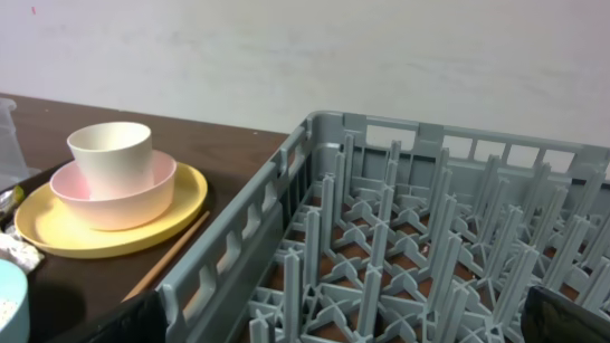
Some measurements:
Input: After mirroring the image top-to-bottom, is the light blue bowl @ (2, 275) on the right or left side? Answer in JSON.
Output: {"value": "left"}
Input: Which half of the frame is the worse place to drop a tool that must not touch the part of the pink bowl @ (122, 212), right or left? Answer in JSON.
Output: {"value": "left"}
